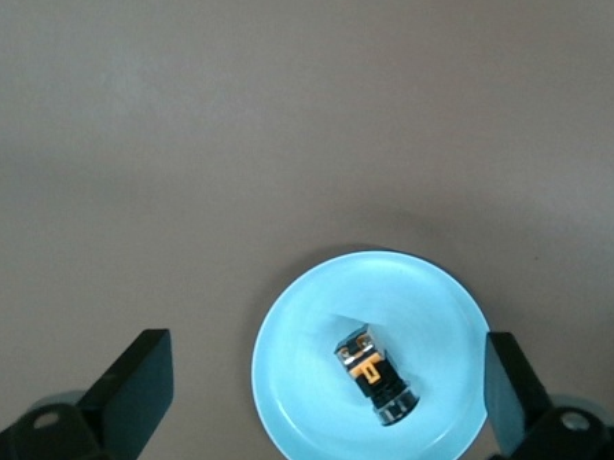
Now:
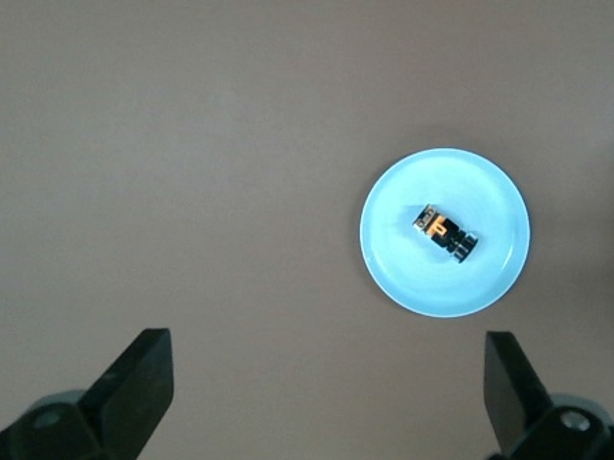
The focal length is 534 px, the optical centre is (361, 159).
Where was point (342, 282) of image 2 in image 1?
[213, 392]
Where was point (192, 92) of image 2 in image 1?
[79, 58]
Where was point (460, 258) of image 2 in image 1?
[388, 421]
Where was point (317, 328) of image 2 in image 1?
[158, 446]
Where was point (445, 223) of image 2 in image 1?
[380, 365]
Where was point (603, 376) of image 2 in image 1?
out of view
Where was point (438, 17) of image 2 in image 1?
[461, 66]
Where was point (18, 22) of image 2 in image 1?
out of view
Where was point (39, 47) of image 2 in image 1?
out of view
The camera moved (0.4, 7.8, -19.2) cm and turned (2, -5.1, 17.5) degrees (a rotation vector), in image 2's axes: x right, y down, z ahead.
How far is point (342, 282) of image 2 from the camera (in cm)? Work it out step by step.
Match in image 1: (213, 392)
Lens distortion: small
Without the rotation = (213, 392) rotated by (-2, 5.1, -17.5) degrees = (340, 438)
Shift in y = 438 - 282 = 156 px
Pixels from centre = 438 - 159 = 279 px
Depth = (focal length * move down - pixels from centre * move ahead) / shift = (534 * 7.8 - 279 * (-19.2)) / 156 = (4165.2 - (-5356.8)) / 156 = 9522 / 156 = 61.0 cm
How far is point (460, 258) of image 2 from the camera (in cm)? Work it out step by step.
Match in image 1: (388, 421)
Lens distortion: small
Without the rotation = (388, 421) rotated by (-2, 5.1, -17.5) degrees = (520, 420)
Shift in y = 420 - 258 = 162 px
Pixels from centre = 420 - 159 = 261 px
Depth = (focal length * move down - pixels from centre * move ahead) / shift = (534 * 7.8 - 261 * (-19.2)) / 162 = (4165.2 - (-5011.2)) / 162 = 9176.4 / 162 = 56.6 cm
